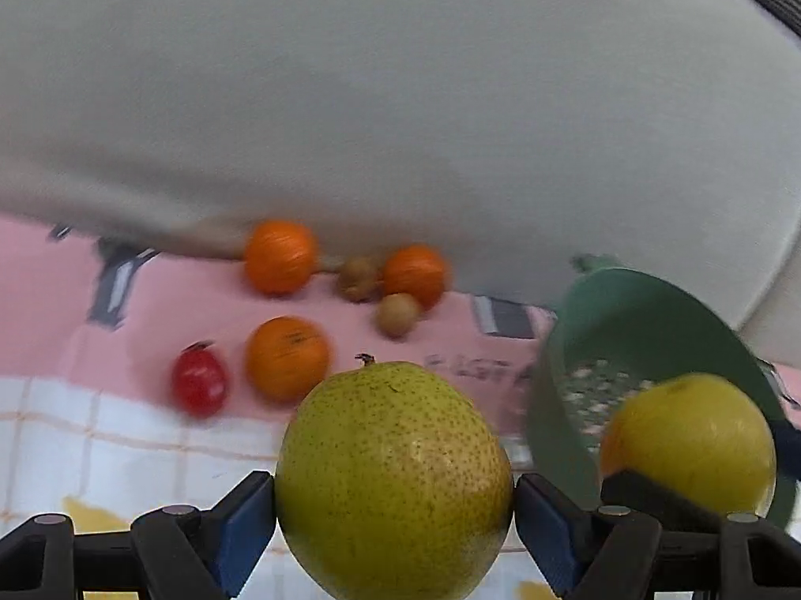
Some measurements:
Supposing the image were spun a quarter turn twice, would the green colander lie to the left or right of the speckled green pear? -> left
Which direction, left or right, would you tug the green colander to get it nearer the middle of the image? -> left
